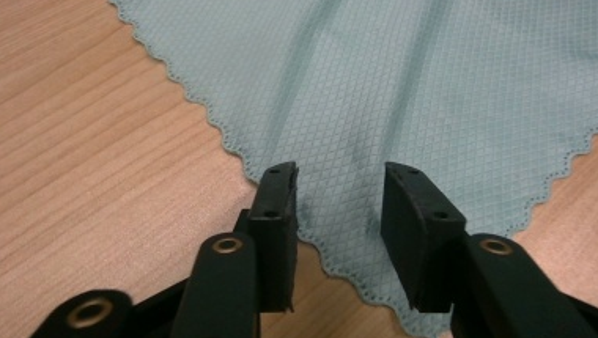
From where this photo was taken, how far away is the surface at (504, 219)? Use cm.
10 cm
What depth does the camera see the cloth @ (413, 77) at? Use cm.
13 cm
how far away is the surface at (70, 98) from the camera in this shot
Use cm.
13 cm
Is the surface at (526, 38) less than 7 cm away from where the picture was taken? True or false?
False
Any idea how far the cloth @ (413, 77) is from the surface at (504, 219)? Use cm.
6 cm
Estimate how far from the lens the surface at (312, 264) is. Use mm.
95 mm
